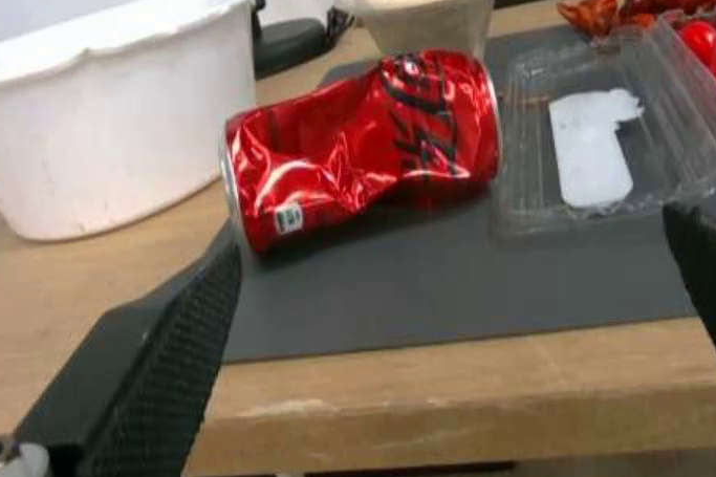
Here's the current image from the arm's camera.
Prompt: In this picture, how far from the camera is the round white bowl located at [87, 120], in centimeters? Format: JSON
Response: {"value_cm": 30.5}

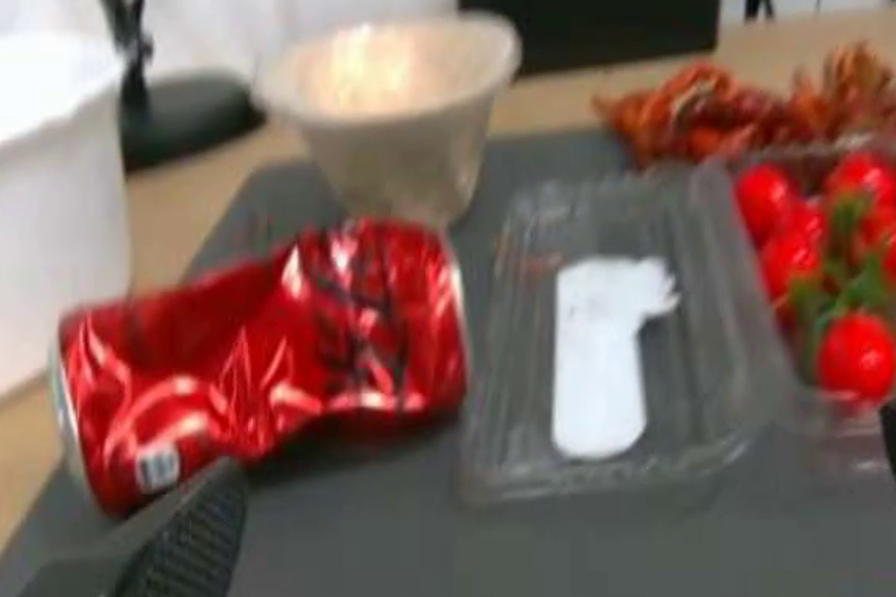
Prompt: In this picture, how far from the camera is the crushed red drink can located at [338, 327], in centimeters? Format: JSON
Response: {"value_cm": 27.4}

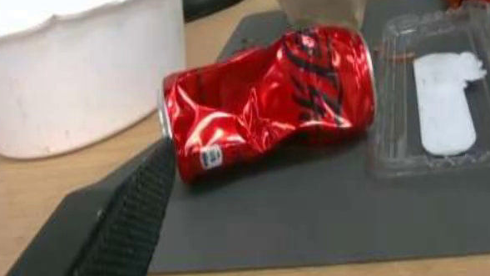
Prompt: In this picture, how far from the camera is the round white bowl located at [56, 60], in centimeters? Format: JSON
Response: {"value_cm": 30.7}

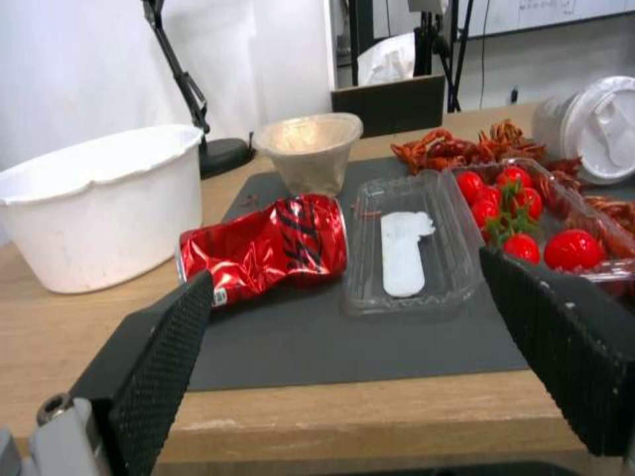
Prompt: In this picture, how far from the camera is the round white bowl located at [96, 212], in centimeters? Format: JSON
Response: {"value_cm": 30.3}

